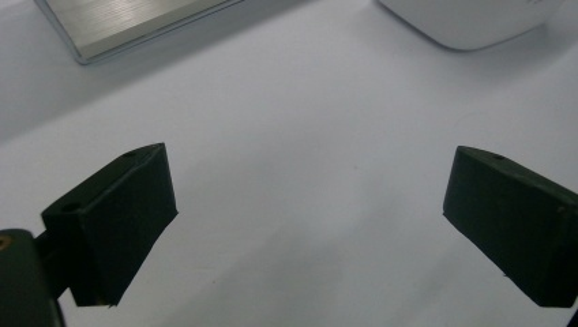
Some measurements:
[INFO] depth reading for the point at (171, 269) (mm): 133
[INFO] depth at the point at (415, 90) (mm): 200
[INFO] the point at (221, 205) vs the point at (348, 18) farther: point at (348, 18)
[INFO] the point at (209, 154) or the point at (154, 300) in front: point at (154, 300)
